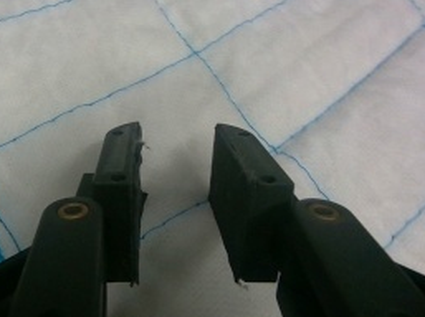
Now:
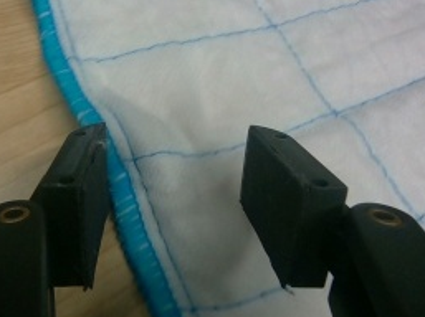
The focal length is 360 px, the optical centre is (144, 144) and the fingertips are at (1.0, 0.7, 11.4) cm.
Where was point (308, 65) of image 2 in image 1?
[238, 96]
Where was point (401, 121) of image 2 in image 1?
[345, 142]
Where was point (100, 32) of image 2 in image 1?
out of view
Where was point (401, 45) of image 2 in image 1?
[337, 44]
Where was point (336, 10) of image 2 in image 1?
[262, 17]
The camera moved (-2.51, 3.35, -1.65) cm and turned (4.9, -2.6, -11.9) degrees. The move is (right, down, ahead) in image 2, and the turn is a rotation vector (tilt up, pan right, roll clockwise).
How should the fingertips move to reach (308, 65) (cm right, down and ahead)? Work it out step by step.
Same point in image 1: (238, 96)
Lens distortion: small
Corrected for the turn = (238, 96) rotated by (-4.9, 2.6, 11.9) degrees = (260, 149)
Parallax in y = 149 - 65 = 84 px
Pixels from centre = 149 - 144 = 5 px
Depth = (focal length * move down - pixels from centre * move ahead) / parallax = (360 * 3.35 - 5 * (-1.65)) / 84 = (1206 - (-8.25)) / 84 = 1214.25 / 84 = 14.5 cm
Right of the camera = (x - centre x) * depth / focal length = (308 - 144) * 14.5 / 360 = 6.6 cm
Down from the camera = (y - centre y) * depth / focal length = (65 - 144) * 14.5 / 360 = -3.2 cm
From the fingertips = (right, down, depth) - fingertips = (6.6, -3.2, 14.5) - (1.0, 0.7, 11.4) = (5.6, -3.9, 3.1) cm
Between the fingers? no
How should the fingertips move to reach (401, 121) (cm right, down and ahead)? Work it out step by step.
Same point in image 1: (345, 142)
Lens distortion: small
Corrected for the turn = (345, 142) rotated by (-4.9, 2.6, 11.9) degrees = (361, 218)
Parallax in y = 218 - 121 = 97 px
Pixels from centre = 218 - 144 = 74 px
Depth = (focal length * move down - pixels from centre * move ahead) / parallax = (360 * 3.35 - 74 * (-1.65)) / 97 = (1206 - (-122.1)) / 97 = 1328.1 / 97 = 13.7 cm
Right of the camera = (x - centre x) * depth / focal length = (401 - 144) * 13.7 / 360 = 9.8 cm
Down from the camera = (y - centre y) * depth / focal length = (121 - 144) * 13.7 / 360 = -0.9 cm
From the fingertips = (right, down, depth) - fingertips = (9.8, -0.9, 13.7) - (1.0, 0.7, 11.4) = (8.8, -1.6, 2.3) cm
Between the fingers? no
